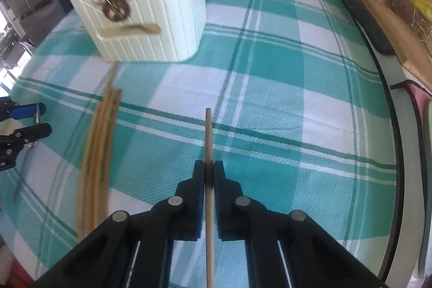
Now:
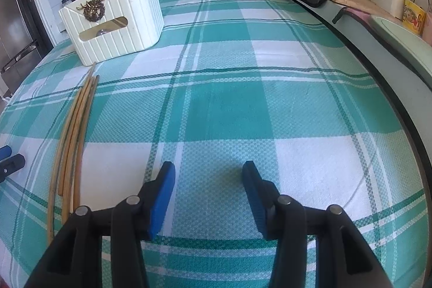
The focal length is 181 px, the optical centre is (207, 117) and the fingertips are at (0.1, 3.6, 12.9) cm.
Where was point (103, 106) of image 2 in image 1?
[127, 146]
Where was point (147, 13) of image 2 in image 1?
[188, 20]
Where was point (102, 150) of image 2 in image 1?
[129, 204]
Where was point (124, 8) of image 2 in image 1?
[157, 13]
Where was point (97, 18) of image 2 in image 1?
[121, 18]
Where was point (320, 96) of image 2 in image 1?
[341, 196]
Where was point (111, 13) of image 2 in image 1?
[139, 16]
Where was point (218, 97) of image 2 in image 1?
[252, 178]
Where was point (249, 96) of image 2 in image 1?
[280, 185]
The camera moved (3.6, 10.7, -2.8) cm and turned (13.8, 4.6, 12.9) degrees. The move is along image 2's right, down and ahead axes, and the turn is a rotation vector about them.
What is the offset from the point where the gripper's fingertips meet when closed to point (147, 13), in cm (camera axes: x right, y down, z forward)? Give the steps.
Match in image 1: (188, 20)
Lens distortion: too large to triangulate
Depth ≈ 23.4 cm
Right of the camera ≈ -9.3 cm
Down from the camera ≈ -16.1 cm
From the fingertips = (right, down, depth) - fingertips = (-9.3, -16.1, 23.4) - (0.1, 3.6, 12.9) = (-9.4, -19.7, 10.5) cm
If I closed now, would that point be between the fingertips? no
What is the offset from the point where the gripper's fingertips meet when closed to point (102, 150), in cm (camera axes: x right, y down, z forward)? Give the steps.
Match in image 1: (129, 204)
Lens distortion: too large to triangulate
Depth ≈ 15.0 cm
Right of the camera ≈ -10.1 cm
Down from the camera ≈ 3.1 cm
From the fingertips = (right, down, depth) - fingertips = (-10.1, 3.1, 15.0) - (0.1, 3.6, 12.9) = (-10.2, -0.5, 2.1) cm
If I closed now, would that point be between the fingertips? no
